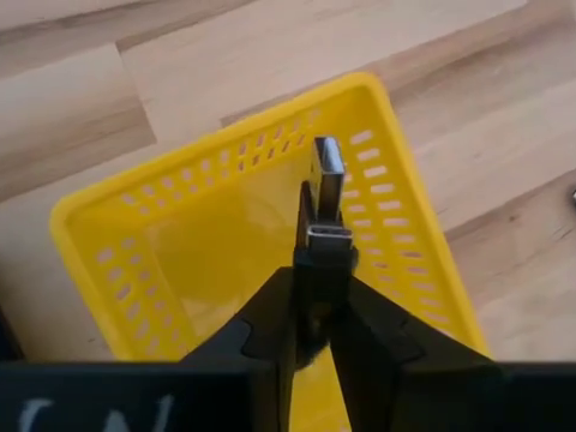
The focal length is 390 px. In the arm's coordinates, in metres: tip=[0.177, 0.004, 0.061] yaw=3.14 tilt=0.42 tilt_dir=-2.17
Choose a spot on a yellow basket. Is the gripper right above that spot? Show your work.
Yellow basket: pixel (192, 241)
Spot straight below the gripper: (263, 260)
Offset right in the image ~ -0.032 m
Offset up in the image ~ 0.010 m
Image right, in the arm's axes = (cos(yaw), sin(yaw)) = (cos(3.14), sin(3.14)) = (-1.000, 0.002)
Image up, in the arm's axes = (-sin(yaw), cos(yaw)) = (-0.002, -1.000)
Move = offset right * image right + offset up * image up = -0.032 * (-1.000, 0.002) + 0.010 * (-0.002, -1.000) = (0.032, -0.010) m
New position = tip + move = (0.177, 0.004) + (0.032, -0.010) = (0.209, -0.006) m
Length of the move = sqrt(0.032**2 + (-0.010)**2) = 0.034 m
Lined up (within 0.02 m)? 0.034 >= 0.02, so no
